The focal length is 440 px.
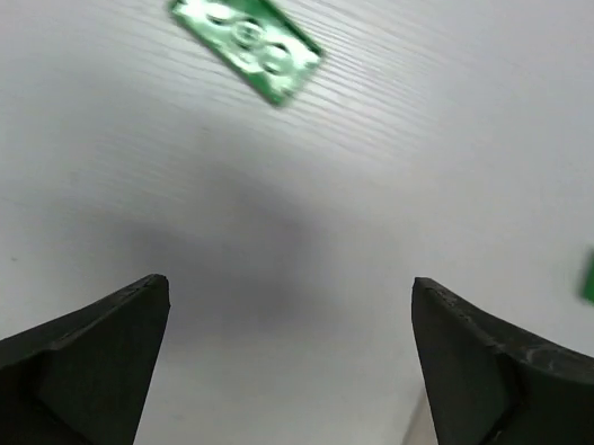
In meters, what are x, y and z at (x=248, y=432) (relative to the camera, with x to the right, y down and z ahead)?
(-0.029, 0.127, 0.263)

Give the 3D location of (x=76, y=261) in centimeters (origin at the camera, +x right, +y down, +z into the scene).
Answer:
(-11.2, 2.0, 22.5)

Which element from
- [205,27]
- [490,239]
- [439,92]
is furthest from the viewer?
[490,239]

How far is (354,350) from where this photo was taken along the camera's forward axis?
0.258 metres

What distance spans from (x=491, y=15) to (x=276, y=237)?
0.155 meters

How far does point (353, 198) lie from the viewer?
23.4cm

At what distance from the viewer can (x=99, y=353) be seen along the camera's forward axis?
0.330 feet

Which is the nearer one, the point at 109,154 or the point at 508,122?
the point at 109,154

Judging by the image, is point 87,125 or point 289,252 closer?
point 87,125

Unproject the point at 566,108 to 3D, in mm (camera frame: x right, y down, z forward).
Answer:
(145, -61, 236)

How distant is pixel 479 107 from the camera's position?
230mm

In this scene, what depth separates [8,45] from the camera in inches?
7.77

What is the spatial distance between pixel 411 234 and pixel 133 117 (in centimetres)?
15.5

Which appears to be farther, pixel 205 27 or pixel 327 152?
pixel 327 152

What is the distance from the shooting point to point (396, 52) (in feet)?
0.715

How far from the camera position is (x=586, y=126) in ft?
0.788

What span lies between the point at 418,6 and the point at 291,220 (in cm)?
12.1

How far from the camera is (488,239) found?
9.87 inches

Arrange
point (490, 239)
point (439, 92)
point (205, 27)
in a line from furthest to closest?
point (490, 239)
point (439, 92)
point (205, 27)

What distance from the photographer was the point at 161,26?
203mm

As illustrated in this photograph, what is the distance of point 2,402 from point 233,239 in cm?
16.5

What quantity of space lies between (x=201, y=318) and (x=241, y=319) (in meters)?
0.022
